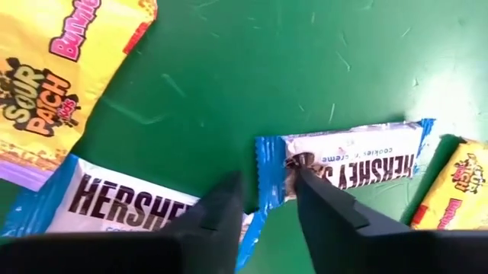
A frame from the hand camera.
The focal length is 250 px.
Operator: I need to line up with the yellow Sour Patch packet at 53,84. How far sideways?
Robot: 6.4 centimetres to the left or so.
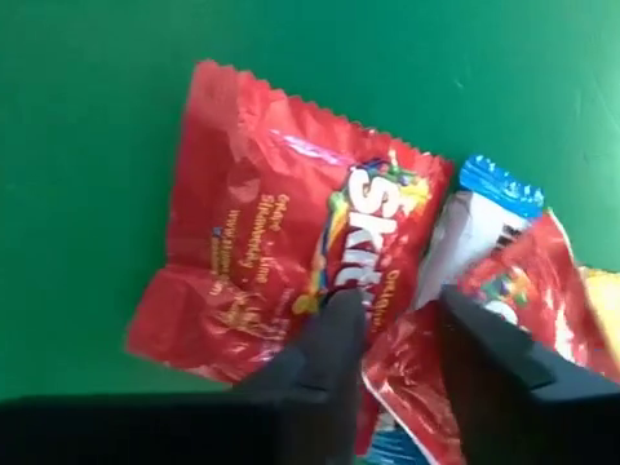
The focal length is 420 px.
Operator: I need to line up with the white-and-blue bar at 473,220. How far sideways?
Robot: 2.0 centimetres to the right or so.
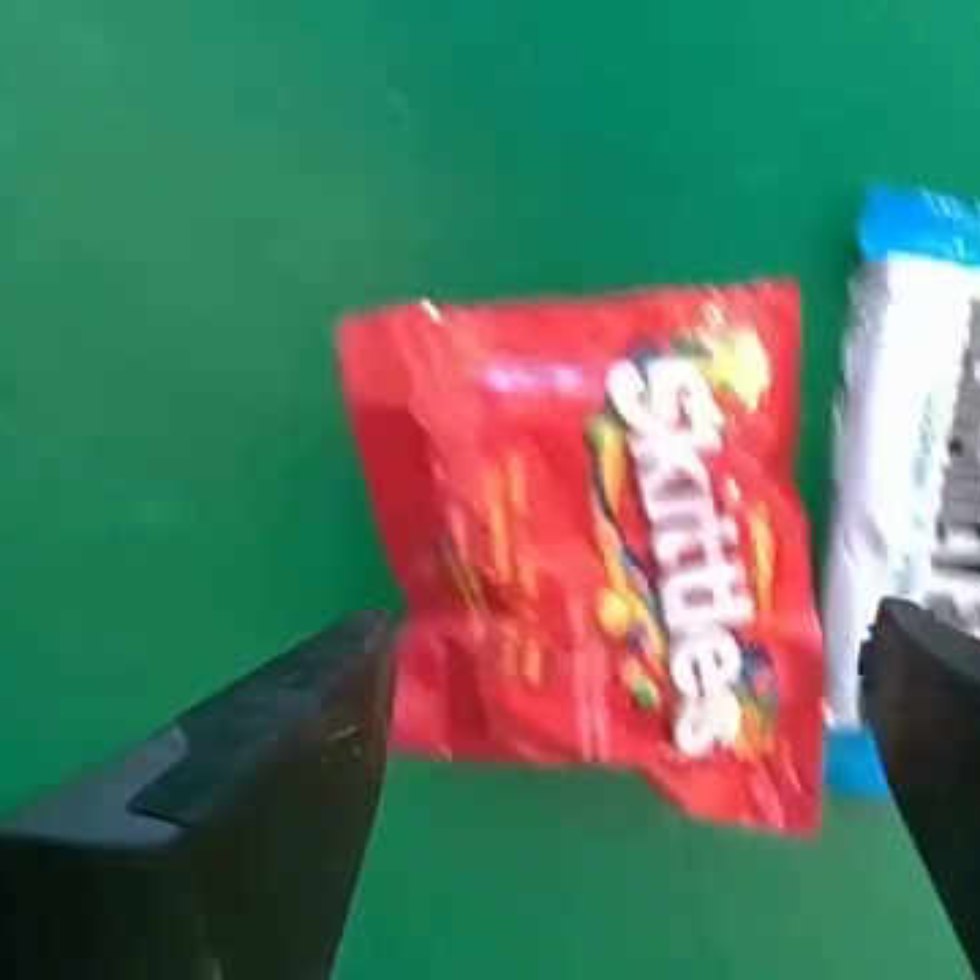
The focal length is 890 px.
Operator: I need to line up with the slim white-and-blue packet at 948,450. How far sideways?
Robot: 4.8 centimetres to the right or so.
